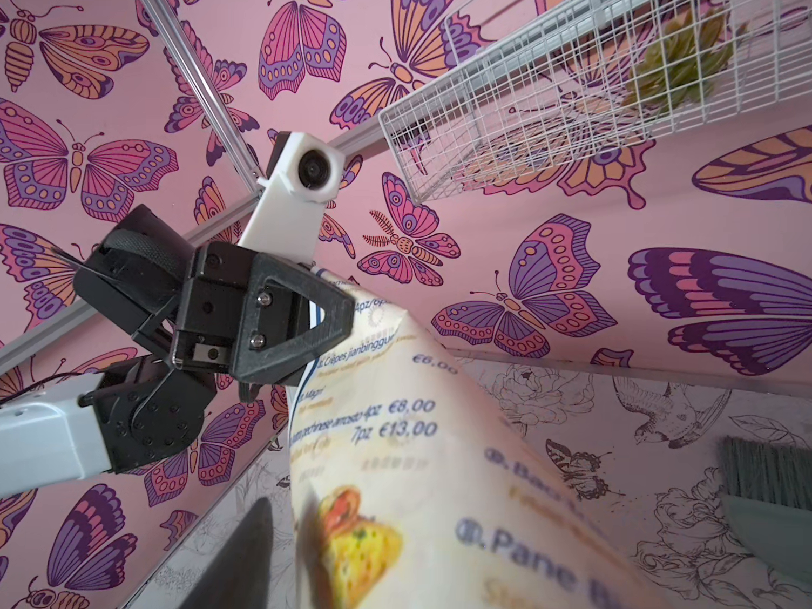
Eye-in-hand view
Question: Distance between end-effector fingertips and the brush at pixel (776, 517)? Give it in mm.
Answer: approximately 415 mm

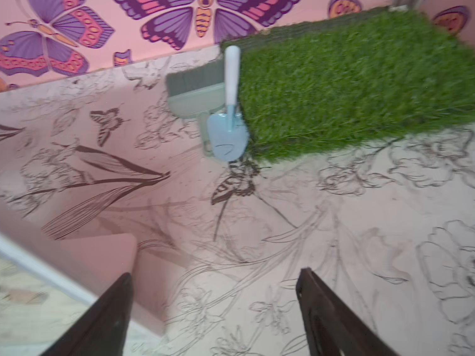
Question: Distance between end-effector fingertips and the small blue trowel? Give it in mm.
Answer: approximately 253 mm

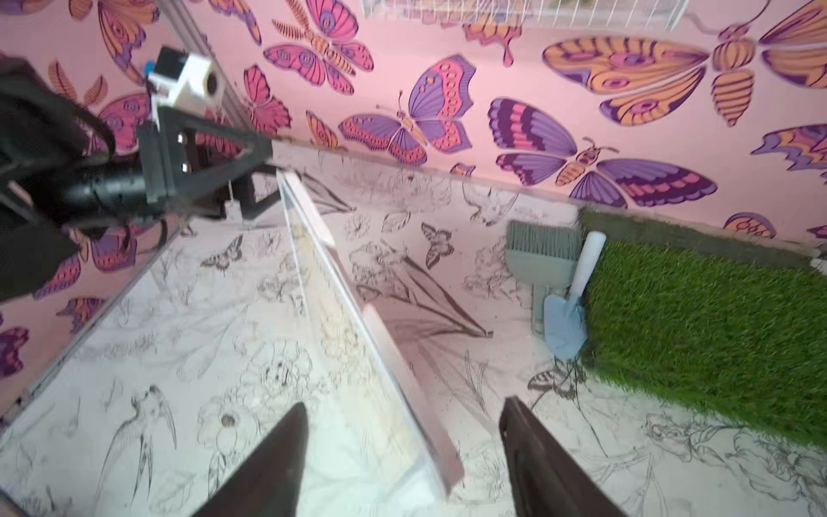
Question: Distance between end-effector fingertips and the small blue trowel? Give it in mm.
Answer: approximately 410 mm

